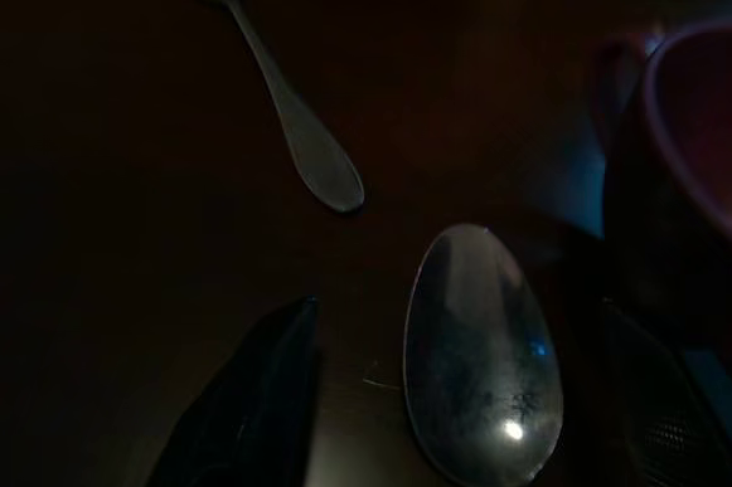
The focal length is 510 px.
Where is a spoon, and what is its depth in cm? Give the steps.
Pixel: (479, 356)
Endpoints: (405, 390), (562, 390)
Size in pixels = 562 - 405 = 157 px
Real size ≈ 4.1 cm
Depth = focal length · real size / size in pixels = 510 · 4.1 / 157 = 13.3 cm
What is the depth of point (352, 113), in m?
0.176
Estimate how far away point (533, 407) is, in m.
0.116
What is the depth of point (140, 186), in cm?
14.8
